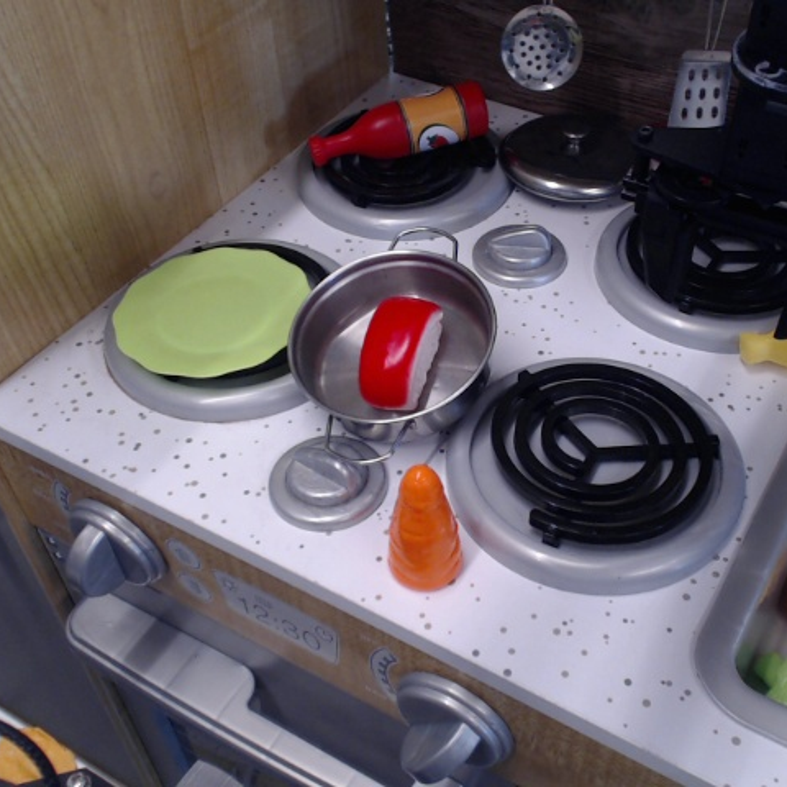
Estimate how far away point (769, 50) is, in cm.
31.6
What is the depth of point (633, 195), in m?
0.386
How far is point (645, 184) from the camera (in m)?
0.374
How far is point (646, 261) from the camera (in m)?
0.395
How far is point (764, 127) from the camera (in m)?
0.333
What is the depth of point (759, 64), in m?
0.318
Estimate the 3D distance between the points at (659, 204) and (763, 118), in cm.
5.2
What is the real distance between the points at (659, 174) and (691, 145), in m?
0.015
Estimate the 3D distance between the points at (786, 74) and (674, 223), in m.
0.081
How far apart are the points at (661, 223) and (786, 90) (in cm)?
7.7
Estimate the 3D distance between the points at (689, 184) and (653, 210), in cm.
1.9
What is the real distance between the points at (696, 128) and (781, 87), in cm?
6.2
